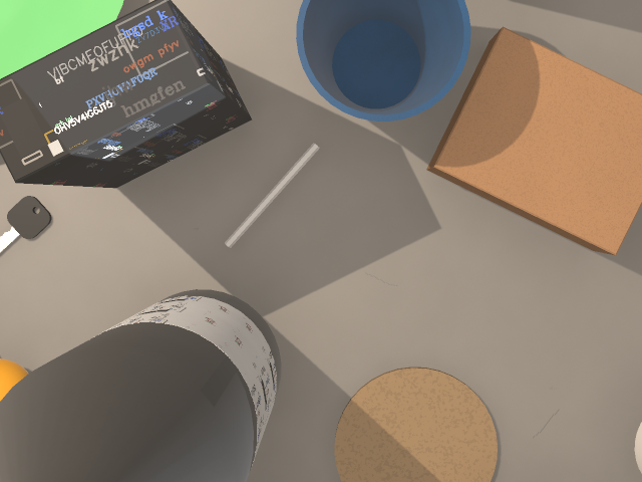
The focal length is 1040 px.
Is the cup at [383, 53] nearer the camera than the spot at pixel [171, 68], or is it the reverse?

the spot at pixel [171, 68]

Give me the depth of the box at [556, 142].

20.4 inches

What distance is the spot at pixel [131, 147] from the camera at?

17.9 inches

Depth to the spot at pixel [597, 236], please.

20.5 inches

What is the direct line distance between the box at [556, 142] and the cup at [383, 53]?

4.3 inches

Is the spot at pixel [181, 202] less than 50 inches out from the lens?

yes

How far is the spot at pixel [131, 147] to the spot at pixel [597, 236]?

9.2 inches

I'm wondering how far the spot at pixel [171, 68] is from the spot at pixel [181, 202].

7.3 inches

